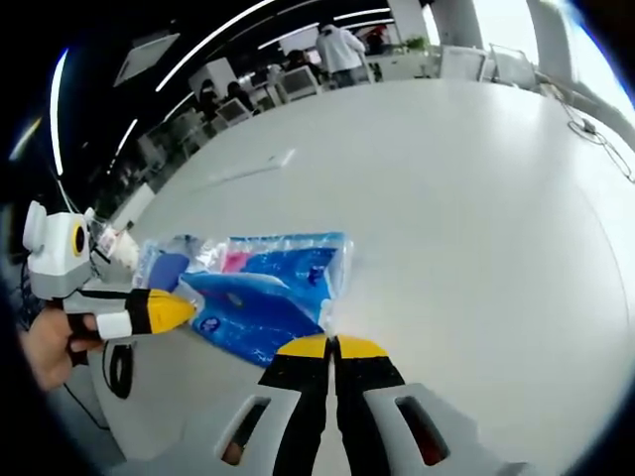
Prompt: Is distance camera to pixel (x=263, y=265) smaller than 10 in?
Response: Yes.

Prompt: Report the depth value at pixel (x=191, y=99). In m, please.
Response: Approximately 3.115 m.

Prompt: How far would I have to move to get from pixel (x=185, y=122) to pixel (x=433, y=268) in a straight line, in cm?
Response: Approximately 545.5 cm.

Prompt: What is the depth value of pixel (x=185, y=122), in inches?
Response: Approximately 132.9 in.

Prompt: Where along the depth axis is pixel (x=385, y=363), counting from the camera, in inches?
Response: Approximately 3.0 in.

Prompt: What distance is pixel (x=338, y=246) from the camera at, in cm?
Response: Approximately 15.0 cm.

